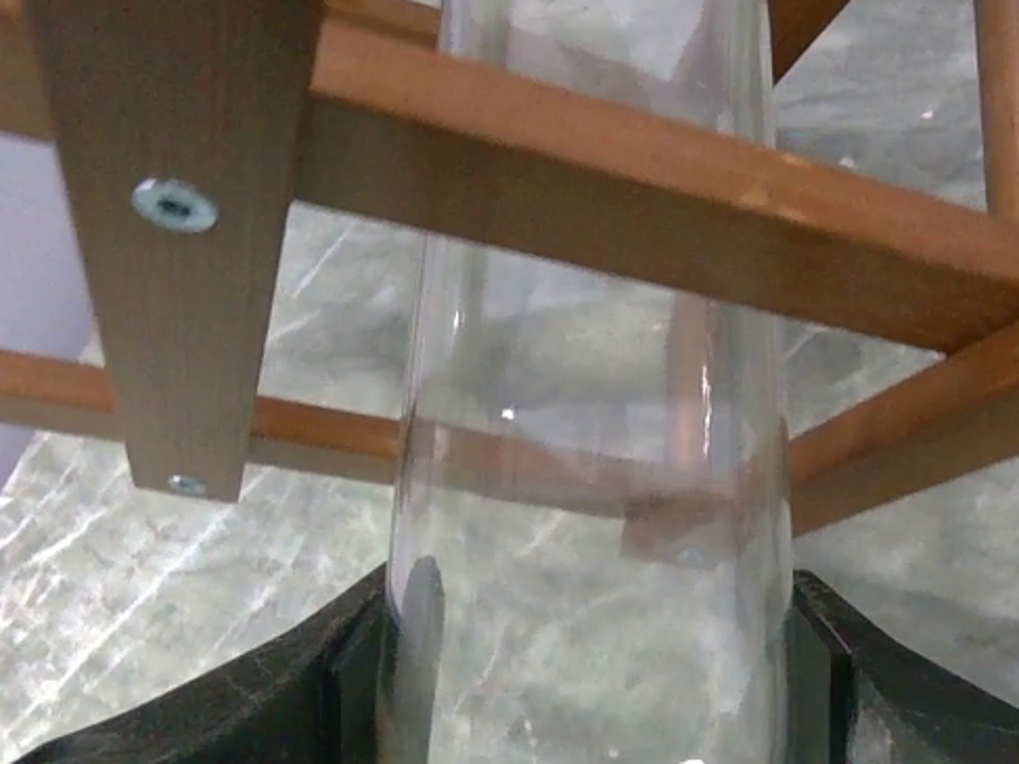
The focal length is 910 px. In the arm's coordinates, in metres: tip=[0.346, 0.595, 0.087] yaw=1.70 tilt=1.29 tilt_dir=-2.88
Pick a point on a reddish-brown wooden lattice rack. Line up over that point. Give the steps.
Reddish-brown wooden lattice rack: at (264, 86)
Going straight down, the gripper lands at: (607, 593)
Error right in the image: about 0.012 m, ignoring height (the point only appears left of the landing spot because of the viewpoint)
Error up in the image: about 0.019 m
Image right, in the arm's axes = (cos(yaw), sin(yaw)) = (cos(1.70), sin(1.70)) = (-0.129, 0.992)
Image up, in the arm's axes = (-sin(yaw), cos(yaw)) = (-0.992, -0.129)
Move = error right * image right + error up * image up = 0.012 * (-0.129, 0.992) + 0.019 * (-0.992, -0.129) = (-0.020, 0.009) m
Goal = tip + move = (0.346, 0.595) + (-0.020, 0.009) = (0.326, 0.604) m
Length of the move = sqrt((-0.020)^2 + 0.009^2) = 0.022 m
Already lined up (within 0.02 m)? 0.022 >= 0.02, so no
